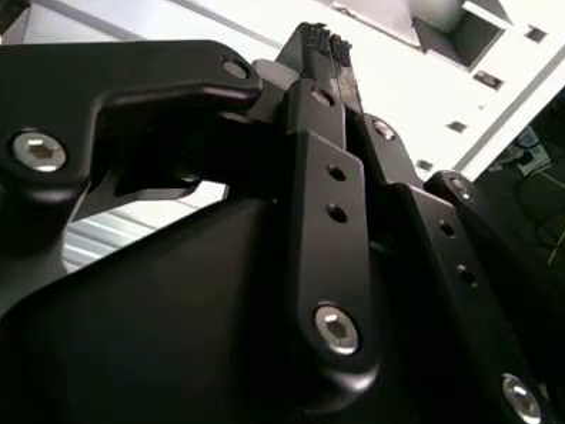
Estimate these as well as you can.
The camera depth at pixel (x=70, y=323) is 6.3 cm.
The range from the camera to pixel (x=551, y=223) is 157.4 cm.
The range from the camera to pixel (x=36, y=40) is 35.8 cm.
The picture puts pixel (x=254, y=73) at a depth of 12.2 cm.
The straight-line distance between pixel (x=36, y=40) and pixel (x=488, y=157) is 32.6 cm.
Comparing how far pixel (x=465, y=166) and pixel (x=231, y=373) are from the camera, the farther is pixel (x=465, y=166).
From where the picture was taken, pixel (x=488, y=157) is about 41.7 cm away.
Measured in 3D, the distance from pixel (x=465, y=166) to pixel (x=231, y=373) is 38.8 cm.
